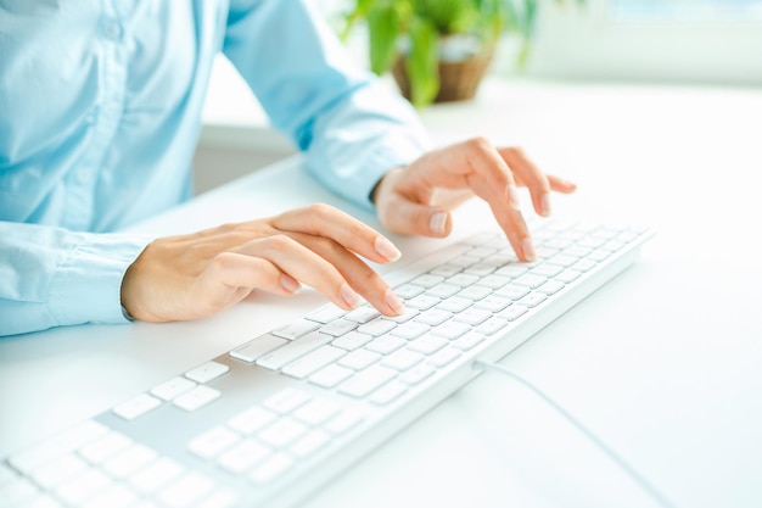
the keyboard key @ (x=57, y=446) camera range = 14 inches
